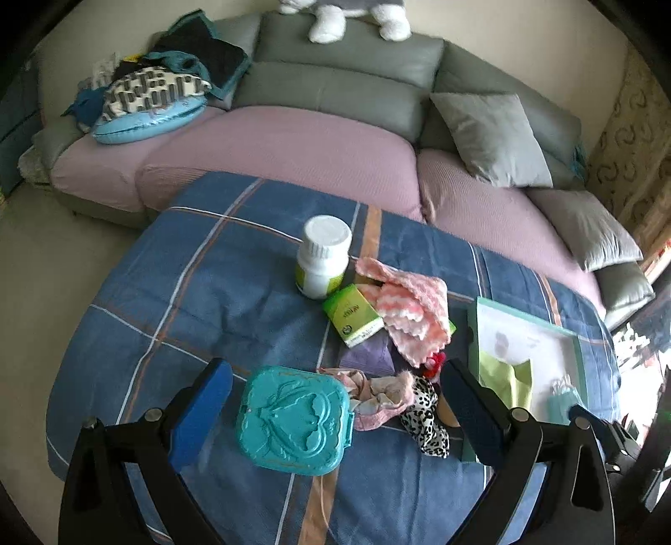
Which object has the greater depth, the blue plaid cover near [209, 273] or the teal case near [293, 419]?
The blue plaid cover.
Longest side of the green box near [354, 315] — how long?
About 2.7 in.
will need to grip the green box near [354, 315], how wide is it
About 1.9 in.
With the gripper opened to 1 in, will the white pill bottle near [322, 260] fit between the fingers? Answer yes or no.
No.
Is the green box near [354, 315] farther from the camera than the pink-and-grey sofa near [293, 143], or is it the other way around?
The pink-and-grey sofa.
